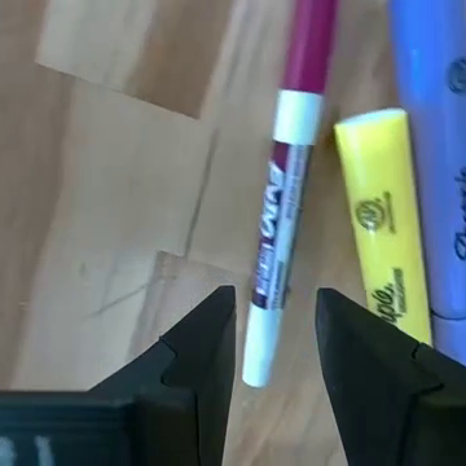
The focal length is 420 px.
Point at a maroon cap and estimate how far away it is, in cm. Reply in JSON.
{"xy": [311, 47], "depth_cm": 10.5}
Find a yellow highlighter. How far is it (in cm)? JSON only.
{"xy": [390, 233], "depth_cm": 11.3}
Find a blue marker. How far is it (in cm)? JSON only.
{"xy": [443, 154], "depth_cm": 10.8}
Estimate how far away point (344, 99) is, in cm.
11.8
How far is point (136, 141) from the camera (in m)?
0.116
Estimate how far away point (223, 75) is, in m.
0.113
